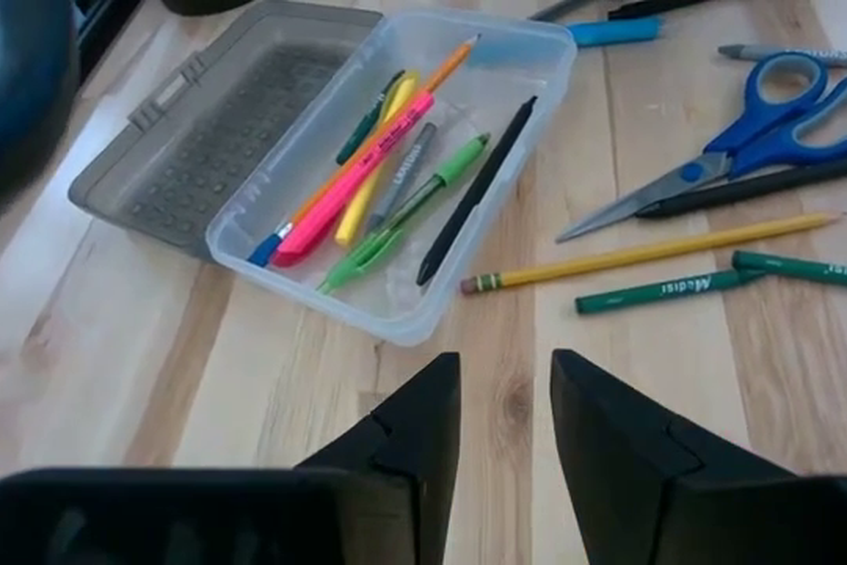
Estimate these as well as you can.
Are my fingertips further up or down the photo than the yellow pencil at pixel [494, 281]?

down

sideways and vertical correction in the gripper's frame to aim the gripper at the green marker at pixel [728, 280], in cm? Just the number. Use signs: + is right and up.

[+11.5, -2.3]

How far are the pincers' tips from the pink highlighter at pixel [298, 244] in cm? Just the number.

20.8

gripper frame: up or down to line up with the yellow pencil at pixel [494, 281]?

down

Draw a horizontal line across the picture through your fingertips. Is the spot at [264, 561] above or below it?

below

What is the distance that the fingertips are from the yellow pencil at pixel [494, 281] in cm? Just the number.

15.3

